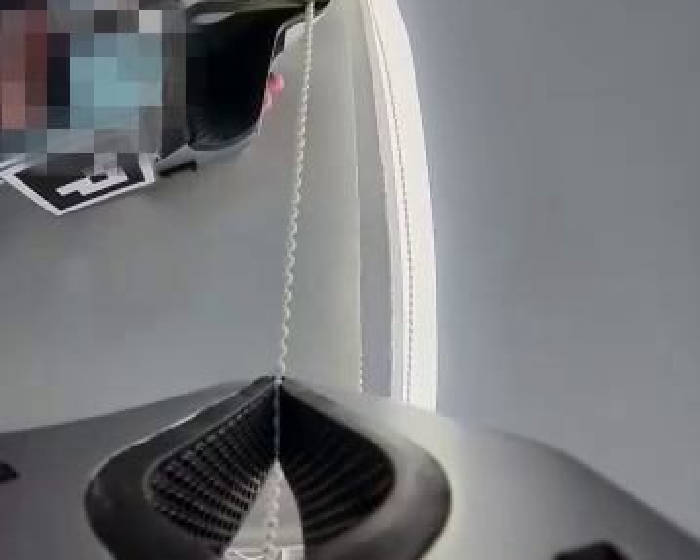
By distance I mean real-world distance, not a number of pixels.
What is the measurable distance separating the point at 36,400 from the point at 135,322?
130 mm

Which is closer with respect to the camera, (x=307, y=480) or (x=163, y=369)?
(x=307, y=480)

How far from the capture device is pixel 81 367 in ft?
0.593

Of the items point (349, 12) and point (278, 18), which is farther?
point (349, 12)

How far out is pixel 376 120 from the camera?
0.793 feet

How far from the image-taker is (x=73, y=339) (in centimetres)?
17.9

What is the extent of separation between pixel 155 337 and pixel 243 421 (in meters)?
0.161

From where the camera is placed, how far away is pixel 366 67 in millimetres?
246

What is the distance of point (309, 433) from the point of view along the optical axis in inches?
3.69

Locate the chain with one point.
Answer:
(294,218)

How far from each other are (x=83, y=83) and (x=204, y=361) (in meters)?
0.202

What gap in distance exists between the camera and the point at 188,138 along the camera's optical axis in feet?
0.369

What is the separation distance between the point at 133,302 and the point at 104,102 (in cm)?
18.0

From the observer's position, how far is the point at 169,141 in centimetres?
10.8

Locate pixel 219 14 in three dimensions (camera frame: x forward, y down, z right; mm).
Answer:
(95, -124, -55)

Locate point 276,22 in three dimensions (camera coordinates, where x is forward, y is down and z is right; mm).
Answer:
(117, -135, -33)

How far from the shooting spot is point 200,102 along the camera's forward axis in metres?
0.116

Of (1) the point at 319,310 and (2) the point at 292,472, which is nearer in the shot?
(2) the point at 292,472
